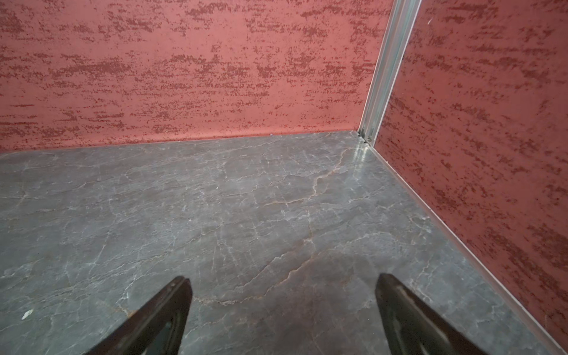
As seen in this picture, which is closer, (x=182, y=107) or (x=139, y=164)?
(x=139, y=164)

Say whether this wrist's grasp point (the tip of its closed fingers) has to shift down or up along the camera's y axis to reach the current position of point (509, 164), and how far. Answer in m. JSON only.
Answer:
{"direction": "up", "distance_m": 0.063}

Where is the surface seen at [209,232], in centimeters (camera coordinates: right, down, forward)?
(-9.1, 6.8, 25.4)

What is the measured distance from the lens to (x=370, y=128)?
1.558 feet

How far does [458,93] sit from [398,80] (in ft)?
0.398

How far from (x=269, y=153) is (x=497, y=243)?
350mm

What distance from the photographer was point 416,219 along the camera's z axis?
271 millimetres

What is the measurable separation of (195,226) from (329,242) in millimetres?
173

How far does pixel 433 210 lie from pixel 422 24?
0.286 m

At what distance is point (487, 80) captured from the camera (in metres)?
0.246

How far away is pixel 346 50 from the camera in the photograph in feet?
1.335

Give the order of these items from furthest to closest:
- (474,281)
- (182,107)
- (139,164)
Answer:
1. (182,107)
2. (139,164)
3. (474,281)

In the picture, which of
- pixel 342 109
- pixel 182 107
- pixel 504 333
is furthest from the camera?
pixel 342 109

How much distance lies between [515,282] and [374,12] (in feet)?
1.454

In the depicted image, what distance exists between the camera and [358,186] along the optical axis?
1.055 feet

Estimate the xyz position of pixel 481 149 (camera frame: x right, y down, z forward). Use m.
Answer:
(0.264, -0.031, 0.260)

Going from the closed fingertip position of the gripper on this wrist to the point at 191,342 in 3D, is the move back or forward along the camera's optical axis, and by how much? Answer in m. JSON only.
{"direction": "forward", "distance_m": 0.075}

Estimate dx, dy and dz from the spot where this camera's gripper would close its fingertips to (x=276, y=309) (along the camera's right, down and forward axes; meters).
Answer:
(-0.004, 0.069, 0.095)

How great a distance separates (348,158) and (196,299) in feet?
1.039

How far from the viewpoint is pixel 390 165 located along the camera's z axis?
1.411 ft

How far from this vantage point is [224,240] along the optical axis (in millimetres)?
245

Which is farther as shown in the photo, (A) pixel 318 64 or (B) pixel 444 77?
(A) pixel 318 64

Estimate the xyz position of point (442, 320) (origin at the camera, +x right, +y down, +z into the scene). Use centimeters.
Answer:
(5.3, 4.4, 6.5)

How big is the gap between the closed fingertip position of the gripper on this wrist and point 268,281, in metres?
0.127

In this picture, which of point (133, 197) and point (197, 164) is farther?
point (197, 164)

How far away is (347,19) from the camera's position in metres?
0.374

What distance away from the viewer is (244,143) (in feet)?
1.360
